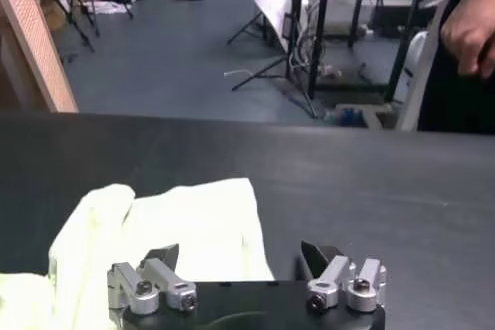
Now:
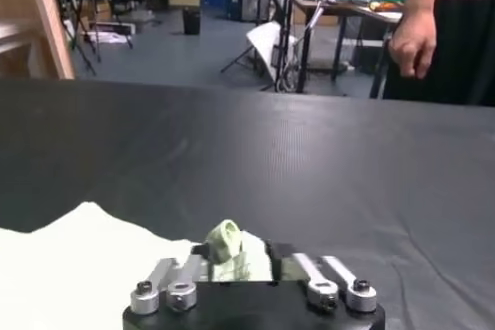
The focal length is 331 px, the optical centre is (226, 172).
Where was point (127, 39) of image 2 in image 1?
[127, 8]
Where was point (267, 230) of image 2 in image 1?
out of view
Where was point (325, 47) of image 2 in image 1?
[342, 9]
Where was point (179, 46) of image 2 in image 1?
[182, 14]
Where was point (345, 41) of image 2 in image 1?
[364, 1]
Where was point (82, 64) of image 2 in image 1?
[79, 40]
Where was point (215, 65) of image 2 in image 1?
[221, 35]
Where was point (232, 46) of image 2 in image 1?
[239, 11]
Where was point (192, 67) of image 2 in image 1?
[197, 38]
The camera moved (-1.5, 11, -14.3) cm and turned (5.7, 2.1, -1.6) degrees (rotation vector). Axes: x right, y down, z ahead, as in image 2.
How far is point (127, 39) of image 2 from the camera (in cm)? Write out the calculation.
Same point in image 1: (127, 8)
Lens distortion: small
Without the rotation = (127, 8) rotated by (-5.7, -2.1, 1.6) degrees = (122, 43)
Parallax in x = 122 − 127 = -5 px, too small to triangulate
Depth ≈ 426.7 cm
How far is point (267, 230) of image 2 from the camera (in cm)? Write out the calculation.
Same point in image 1: out of view, so can't triangulate
Depth ≈ 25.6 cm
